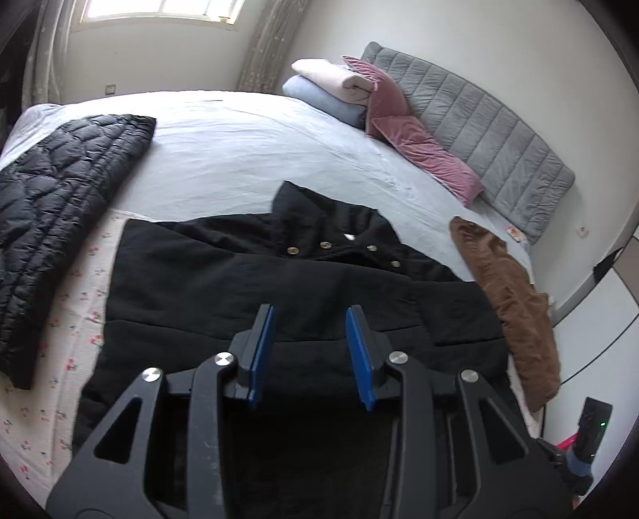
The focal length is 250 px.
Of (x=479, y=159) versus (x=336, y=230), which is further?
(x=479, y=159)

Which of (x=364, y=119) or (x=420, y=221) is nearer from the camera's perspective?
(x=420, y=221)

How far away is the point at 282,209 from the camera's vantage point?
0.374 metres

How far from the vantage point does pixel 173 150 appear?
1.535 feet

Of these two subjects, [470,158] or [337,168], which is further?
[470,158]

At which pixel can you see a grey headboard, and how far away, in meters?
[499, 132], 1.083 meters

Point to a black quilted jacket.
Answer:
(60, 199)

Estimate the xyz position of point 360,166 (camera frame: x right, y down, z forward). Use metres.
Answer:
(0.171, -0.310, 0.807)

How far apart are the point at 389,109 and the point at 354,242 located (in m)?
1.313

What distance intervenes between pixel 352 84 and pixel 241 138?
88.9 centimetres

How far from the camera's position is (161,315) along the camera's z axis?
18.9 cm

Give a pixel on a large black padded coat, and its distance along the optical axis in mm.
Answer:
(279,279), 265 mm

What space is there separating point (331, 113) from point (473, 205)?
982 mm

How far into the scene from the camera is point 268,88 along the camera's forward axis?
2.019 m

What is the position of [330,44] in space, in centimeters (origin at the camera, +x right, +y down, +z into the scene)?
(17.9, -193.2, 162.3)

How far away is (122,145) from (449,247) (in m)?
0.818

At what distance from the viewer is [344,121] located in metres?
1.289

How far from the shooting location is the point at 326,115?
1267 millimetres

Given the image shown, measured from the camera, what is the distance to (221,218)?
1.065ft

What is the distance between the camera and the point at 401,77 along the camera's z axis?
4.473 feet
